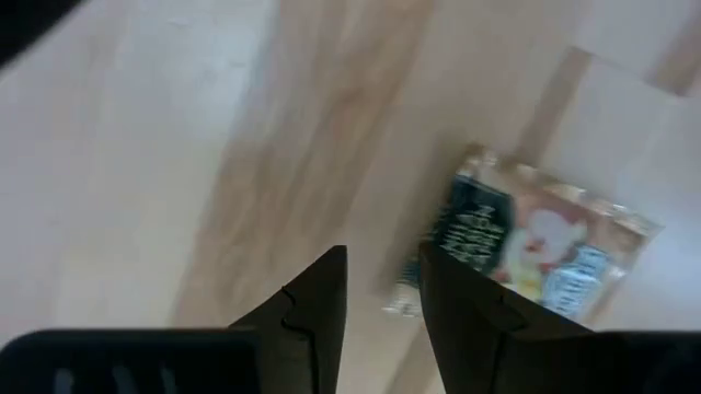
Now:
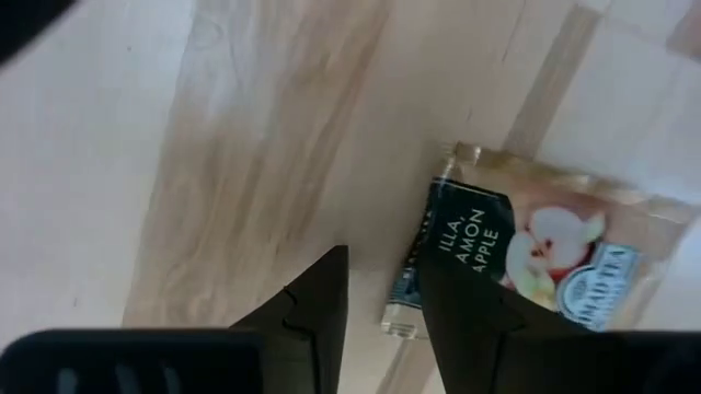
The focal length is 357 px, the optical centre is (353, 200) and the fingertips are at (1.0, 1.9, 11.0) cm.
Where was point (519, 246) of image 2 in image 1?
[517, 241]
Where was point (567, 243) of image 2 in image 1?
[556, 242]
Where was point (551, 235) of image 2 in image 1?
[544, 234]
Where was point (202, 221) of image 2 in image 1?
[251, 216]
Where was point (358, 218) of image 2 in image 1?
[385, 209]
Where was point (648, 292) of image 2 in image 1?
[614, 290]
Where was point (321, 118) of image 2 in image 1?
[359, 130]
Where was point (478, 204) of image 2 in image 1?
[488, 201]
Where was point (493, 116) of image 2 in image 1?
[506, 126]
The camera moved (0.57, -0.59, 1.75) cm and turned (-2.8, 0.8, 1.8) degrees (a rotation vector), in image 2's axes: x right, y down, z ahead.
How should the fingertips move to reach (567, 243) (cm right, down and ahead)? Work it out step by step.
In image 1: (556, 242)
Lens distortion: small
Corrected for the turn = (556, 242) rotated by (2.8, -0.8, -1.8) degrees = (550, 218)
Parallax in y = 218 - 243 = -25 px
Pixels from centre = 218 - 200 = 18 px
Depth = (focal length · move down - pixels from centre · move ahead) / parallax = (357 · (-0.59) - 18 · 1.75) / (-25) = (-210.63 - 31.5) / (-25) = -242.13 / (-25) = 9.7 cm
Right of the camera = (x - centre x) · depth / focal length = (567 - 353) · 9.7 / 357 = 5.8 cm
Down from the camera = (y - centre y) · depth / focal length = (243 - 200) · 9.7 / 357 = 1.2 cm
Offset = (right, down, depth) - fingertips = (5.8, 1.2, 9.7) - (1.0, 1.9, 11.0) = (4.8, -0.7, -1.3) cm
Between the fingers? maybe
